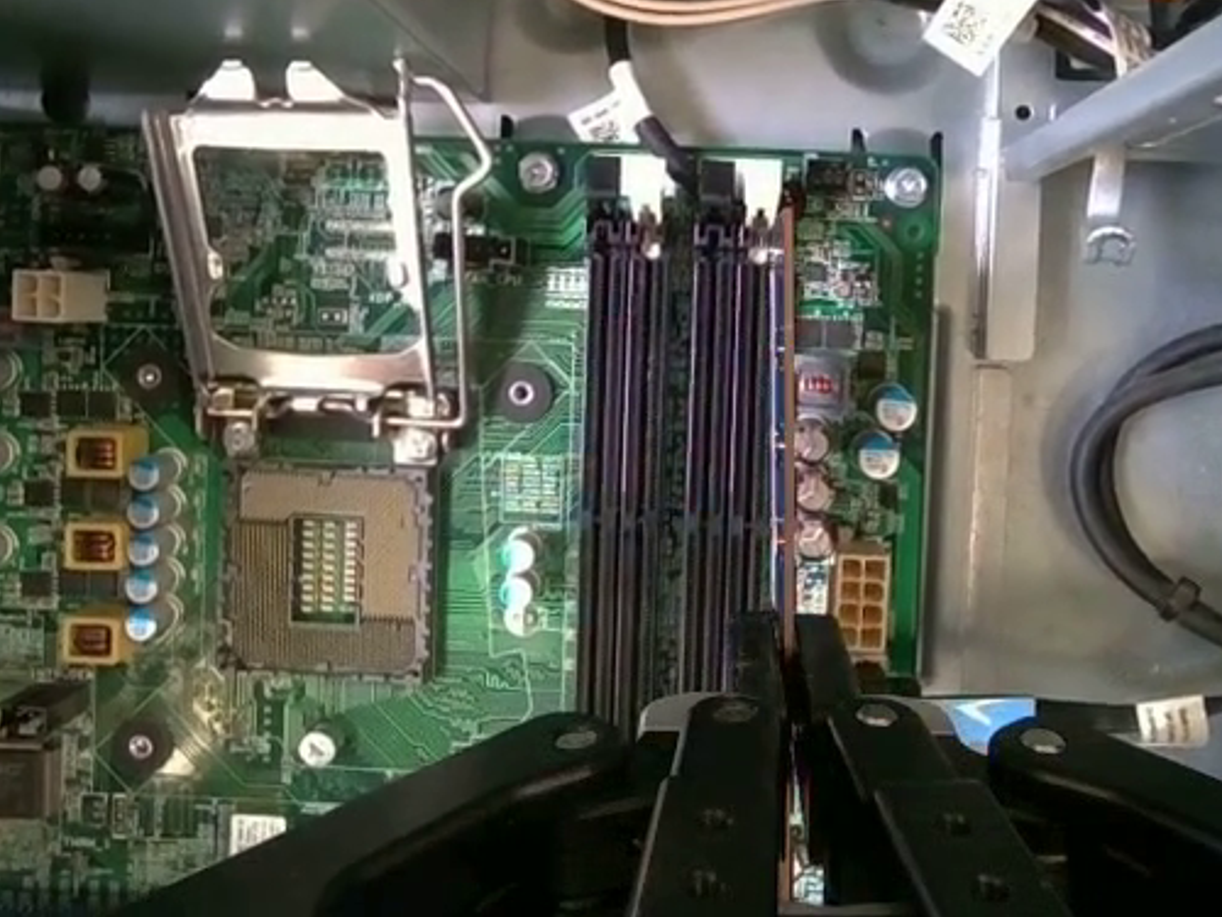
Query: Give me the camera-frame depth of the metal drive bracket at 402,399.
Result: About 18.7 cm.
